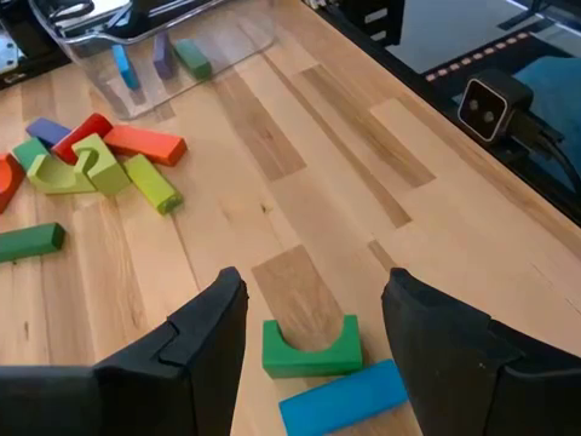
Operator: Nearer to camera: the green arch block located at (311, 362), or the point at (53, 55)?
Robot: green arch block located at (311, 362)
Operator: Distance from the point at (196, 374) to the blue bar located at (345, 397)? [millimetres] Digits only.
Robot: 195
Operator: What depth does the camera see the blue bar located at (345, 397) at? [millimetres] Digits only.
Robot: 232
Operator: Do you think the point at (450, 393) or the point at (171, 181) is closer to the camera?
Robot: point at (450, 393)
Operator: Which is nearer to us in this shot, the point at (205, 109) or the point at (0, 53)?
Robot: point at (205, 109)
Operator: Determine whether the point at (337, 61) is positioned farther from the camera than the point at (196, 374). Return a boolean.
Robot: True
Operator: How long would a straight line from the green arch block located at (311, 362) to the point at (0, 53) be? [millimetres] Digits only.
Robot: 609
